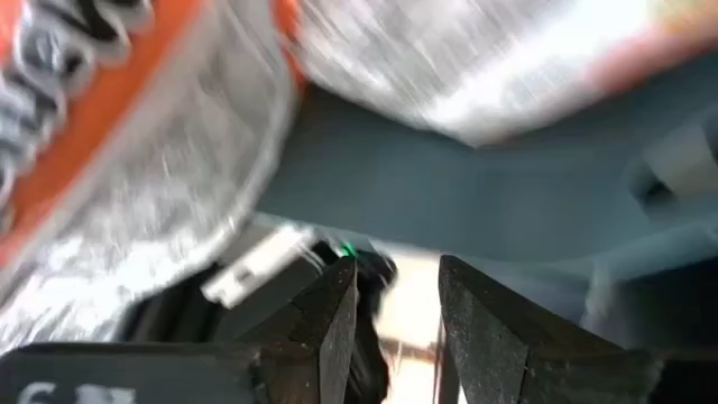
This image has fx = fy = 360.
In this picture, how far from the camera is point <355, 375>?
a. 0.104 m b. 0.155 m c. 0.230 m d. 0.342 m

d.

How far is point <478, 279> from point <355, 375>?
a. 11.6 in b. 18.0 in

a.

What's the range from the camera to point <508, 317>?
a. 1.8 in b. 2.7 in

b.

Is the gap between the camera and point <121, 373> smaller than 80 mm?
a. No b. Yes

b.

